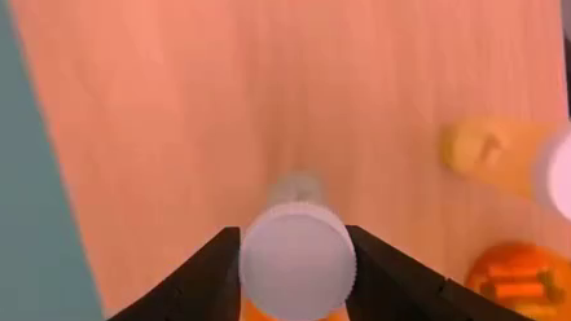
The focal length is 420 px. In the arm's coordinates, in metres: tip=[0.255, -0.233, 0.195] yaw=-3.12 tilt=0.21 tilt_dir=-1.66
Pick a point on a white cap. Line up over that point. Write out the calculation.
White cap: at (295, 245)
Where the gripper would land: (288, 241)
Error right in the picture ~ -0.002 m
Error up in the picture ~ 0.007 m
Picture right, in the arm's axes = (cos(yaw), sin(yaw)) = (cos(-3.12), sin(-3.12)) = (-1.000, -0.022)
Picture up, in the arm's axes = (-sin(yaw), cos(yaw)) = (0.022, -1.000)
Move = error right * picture right + error up * picture up = -0.002 * (-1.000, -0.022) + 0.007 * (0.022, -1.000) = (0.002, -0.007) m
Goal = tip + move = (0.255, -0.233) + (0.002, -0.007) = (0.257, -0.240) m
Distance to move = sqrt(0.002**2 + (-0.007)**2) = 0.007 m
Lined up before the move (within 0.02 m)? 0.007 < 0.02, so yes
